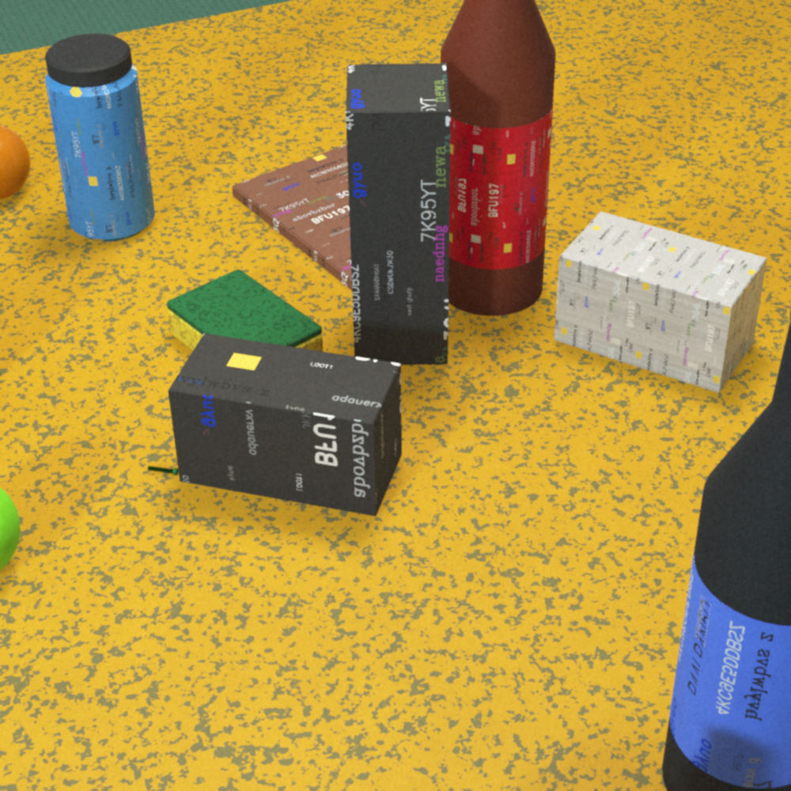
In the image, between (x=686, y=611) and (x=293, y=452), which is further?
(x=293, y=452)

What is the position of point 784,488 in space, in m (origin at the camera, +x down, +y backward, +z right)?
(0.038, -0.626, 0.159)

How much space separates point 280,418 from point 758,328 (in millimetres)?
374

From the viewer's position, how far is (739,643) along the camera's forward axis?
670mm

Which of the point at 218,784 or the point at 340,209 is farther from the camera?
the point at 340,209

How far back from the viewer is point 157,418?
1009 millimetres

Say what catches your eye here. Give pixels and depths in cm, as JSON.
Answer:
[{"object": "box", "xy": [399, 210], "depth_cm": 97.5}]

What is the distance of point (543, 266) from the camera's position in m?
1.110

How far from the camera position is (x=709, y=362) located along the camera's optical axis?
1.012 metres

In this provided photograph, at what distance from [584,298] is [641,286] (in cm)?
4.6

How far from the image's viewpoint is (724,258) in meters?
1.023

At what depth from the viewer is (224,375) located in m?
0.924

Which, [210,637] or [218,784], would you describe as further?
[210,637]

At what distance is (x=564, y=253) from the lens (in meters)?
1.030

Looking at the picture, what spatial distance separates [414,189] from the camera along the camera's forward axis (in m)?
0.966

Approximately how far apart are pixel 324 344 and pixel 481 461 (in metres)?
0.164

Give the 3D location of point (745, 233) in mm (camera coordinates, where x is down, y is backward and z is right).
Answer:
(-124, -1178, 269)

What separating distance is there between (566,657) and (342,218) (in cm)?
46.3
